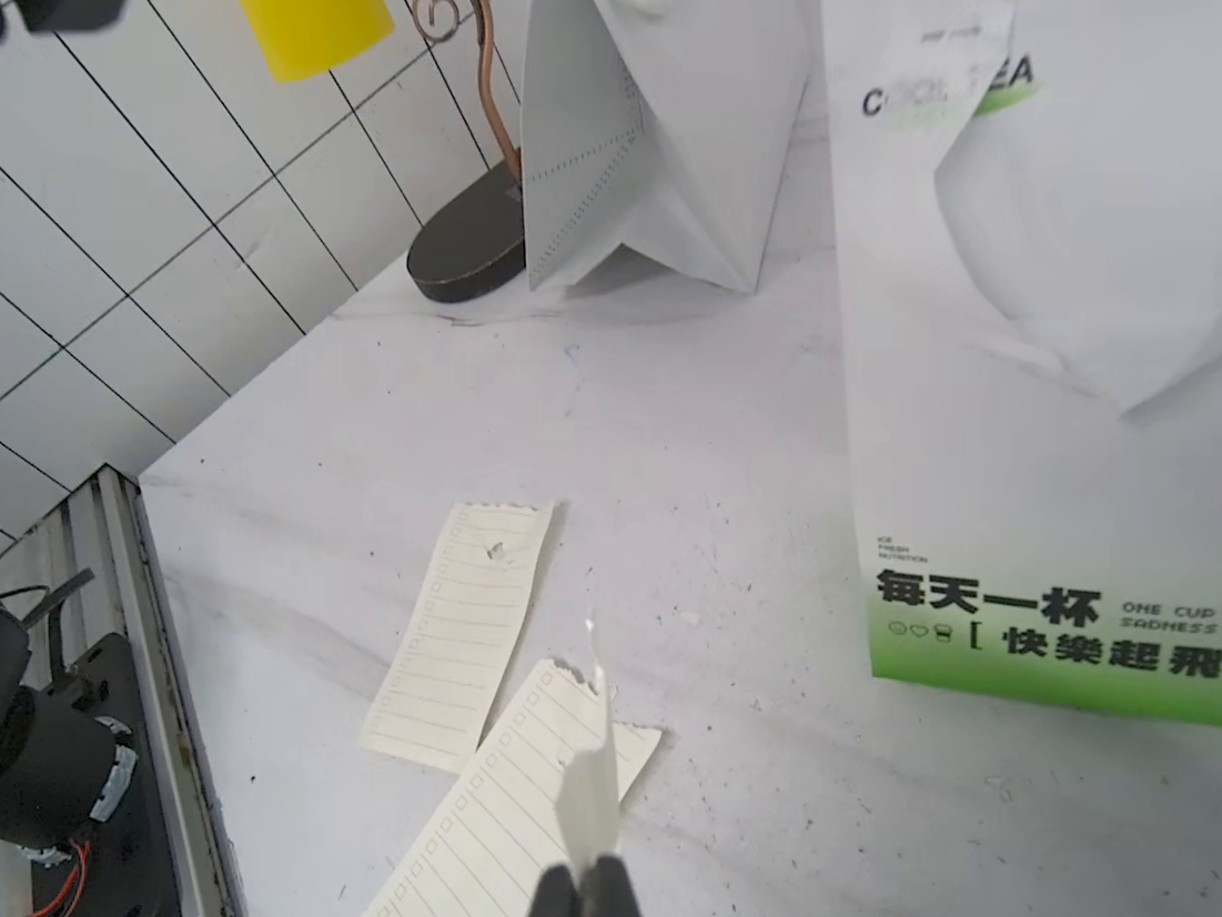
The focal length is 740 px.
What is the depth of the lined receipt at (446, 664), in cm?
34.8
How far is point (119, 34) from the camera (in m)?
0.501
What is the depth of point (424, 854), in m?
0.311
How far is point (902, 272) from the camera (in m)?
0.189
